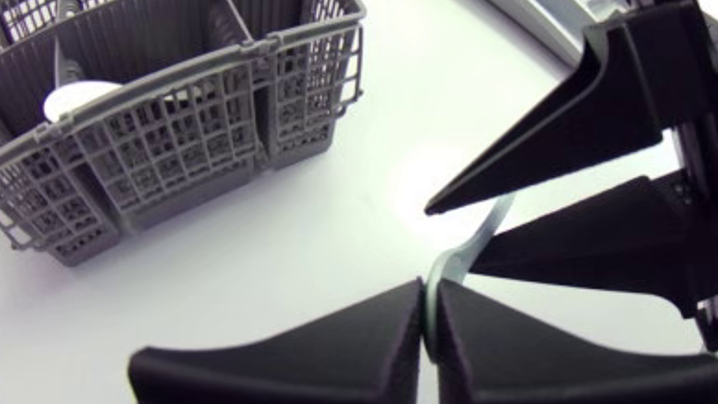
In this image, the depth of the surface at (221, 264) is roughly 24.7 cm.
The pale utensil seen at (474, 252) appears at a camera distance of 12.7 cm.
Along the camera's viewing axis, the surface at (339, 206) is 27.7 cm out.
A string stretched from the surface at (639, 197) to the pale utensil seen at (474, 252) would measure 5.5 cm.
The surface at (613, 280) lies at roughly 10.5 cm from the camera.
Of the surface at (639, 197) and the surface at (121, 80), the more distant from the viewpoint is the surface at (121, 80).
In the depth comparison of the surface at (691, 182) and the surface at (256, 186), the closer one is the surface at (691, 182).
